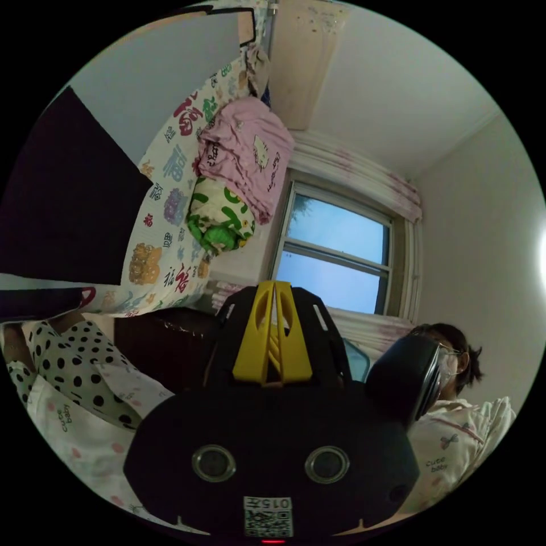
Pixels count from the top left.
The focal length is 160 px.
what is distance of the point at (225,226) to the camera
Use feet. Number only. 3.5
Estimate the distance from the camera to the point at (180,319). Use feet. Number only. 3.3
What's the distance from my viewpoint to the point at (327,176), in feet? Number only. 5.6
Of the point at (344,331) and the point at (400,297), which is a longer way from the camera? point at (400,297)
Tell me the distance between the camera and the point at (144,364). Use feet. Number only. 2.7
